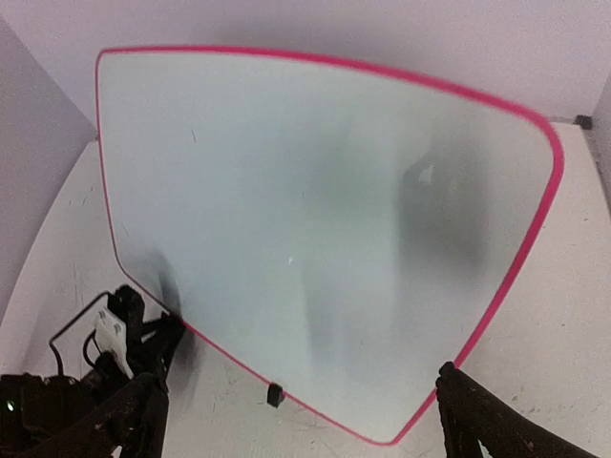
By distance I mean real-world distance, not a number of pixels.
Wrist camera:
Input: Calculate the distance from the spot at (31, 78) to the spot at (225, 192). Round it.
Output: 79 cm
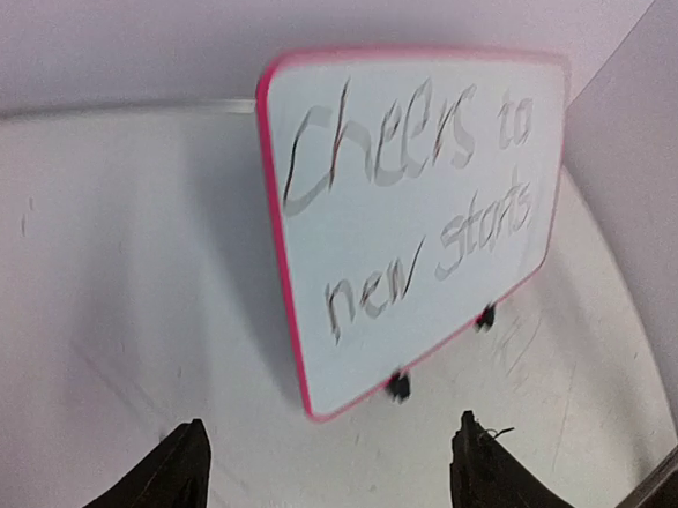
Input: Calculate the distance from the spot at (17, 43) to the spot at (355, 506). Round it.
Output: 71 cm
